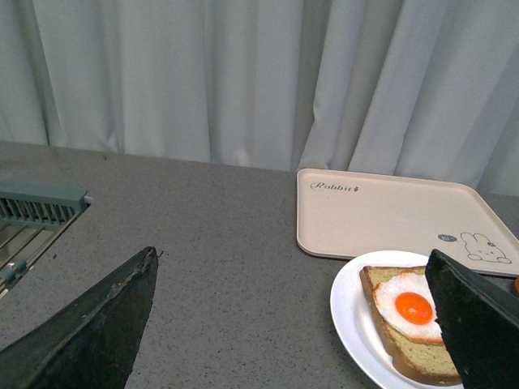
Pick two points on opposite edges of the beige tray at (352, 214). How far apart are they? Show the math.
Physical span: about 37.7 cm
Edges: (298, 210), (511, 232)
Apparent span = sqrt((511 - 298)^2 + (232 - 210)^2) = 214 px
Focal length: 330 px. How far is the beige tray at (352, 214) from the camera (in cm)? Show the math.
Distance = focal length * physical span / apparent span = 330 * 37.7 / 214 = 58.1 cm
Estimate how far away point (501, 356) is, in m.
0.071
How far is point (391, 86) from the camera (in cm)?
58.3
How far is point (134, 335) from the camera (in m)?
0.085
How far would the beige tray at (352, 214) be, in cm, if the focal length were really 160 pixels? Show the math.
Distance = focal length * physical span / apparent span = 160 * 37.7 / 214 = 28.2 cm
